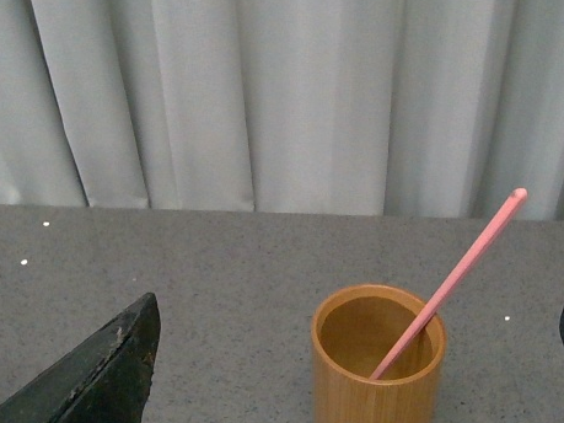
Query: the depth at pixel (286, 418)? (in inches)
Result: 15.5 in from the camera.
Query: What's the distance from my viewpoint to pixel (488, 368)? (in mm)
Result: It's roughly 425 mm from the lens.
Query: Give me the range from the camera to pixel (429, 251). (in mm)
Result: Roughly 568 mm.
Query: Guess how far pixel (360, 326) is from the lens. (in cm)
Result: 34.4 cm, roughly.
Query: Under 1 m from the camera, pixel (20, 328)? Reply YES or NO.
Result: YES.
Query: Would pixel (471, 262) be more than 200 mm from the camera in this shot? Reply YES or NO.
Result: YES.
